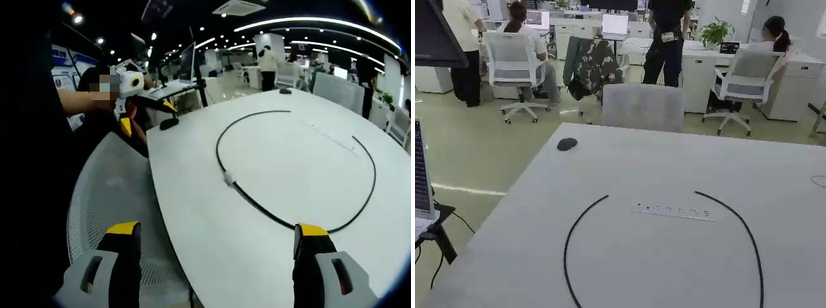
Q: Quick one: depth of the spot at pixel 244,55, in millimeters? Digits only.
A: 4693
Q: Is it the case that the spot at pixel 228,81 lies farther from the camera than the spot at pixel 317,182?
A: yes
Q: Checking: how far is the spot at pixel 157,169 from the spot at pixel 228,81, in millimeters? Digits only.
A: 5387
